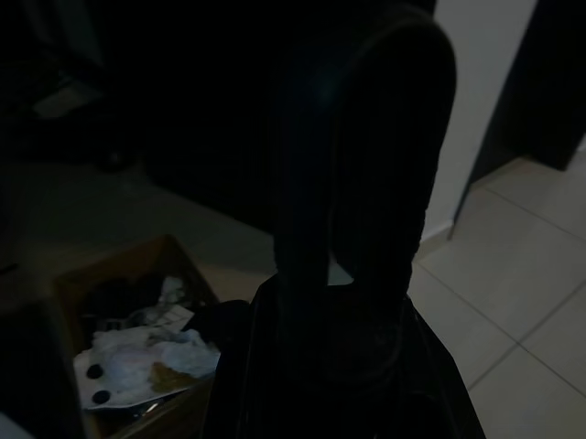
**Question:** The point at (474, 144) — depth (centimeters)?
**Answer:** 99.3 centimeters

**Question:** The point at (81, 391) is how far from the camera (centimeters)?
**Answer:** 67.6 centimeters

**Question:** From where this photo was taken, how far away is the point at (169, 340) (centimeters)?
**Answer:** 78.2 centimeters

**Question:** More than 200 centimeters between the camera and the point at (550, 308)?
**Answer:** no

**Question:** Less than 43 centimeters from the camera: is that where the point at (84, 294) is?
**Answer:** no

